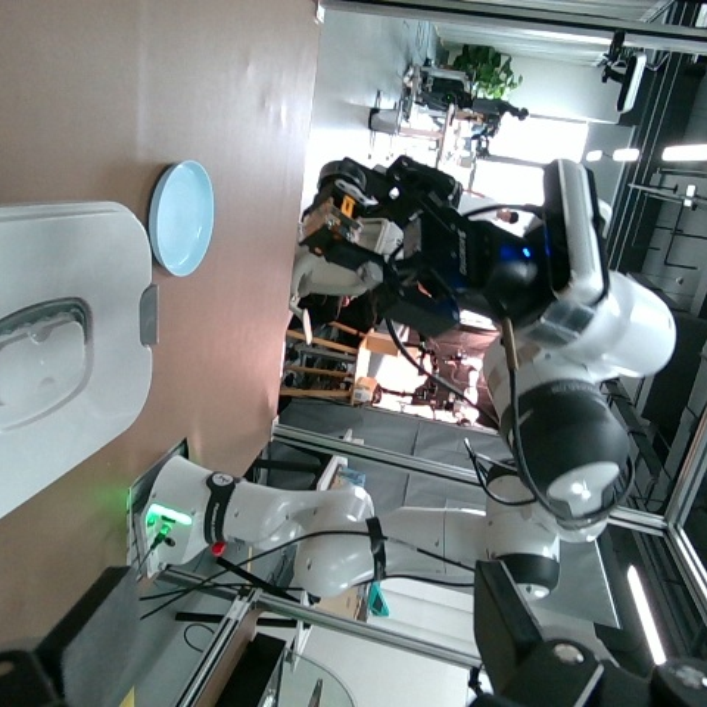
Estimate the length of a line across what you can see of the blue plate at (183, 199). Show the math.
Physical span: about 17.8 cm
Opposite edges: (181, 164), (181, 276)
Apparent span = 276 - 164 = 112 px
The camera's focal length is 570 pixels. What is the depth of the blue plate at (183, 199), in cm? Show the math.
Distance from the camera = focal length * physical span / apparent span = 570 * 17.8 / 112 = 90.6 cm
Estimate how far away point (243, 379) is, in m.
1.39
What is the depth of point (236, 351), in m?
1.30
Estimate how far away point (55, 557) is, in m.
0.79
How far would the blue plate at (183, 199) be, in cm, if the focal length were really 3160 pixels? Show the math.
Distance from the camera = focal length * physical span / apparent span = 3160 * 17.8 / 112 = 502.2 cm
